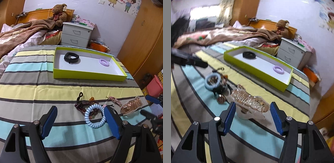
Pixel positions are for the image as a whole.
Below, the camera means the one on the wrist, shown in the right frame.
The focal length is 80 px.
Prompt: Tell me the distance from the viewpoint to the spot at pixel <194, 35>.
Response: It's 66.4 cm away.

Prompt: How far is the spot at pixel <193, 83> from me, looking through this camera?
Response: 18.8 cm or so.

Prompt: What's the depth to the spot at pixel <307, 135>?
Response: Around 4.6 cm.

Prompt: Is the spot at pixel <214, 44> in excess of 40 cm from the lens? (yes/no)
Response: yes

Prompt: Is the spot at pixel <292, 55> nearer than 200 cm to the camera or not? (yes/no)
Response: yes

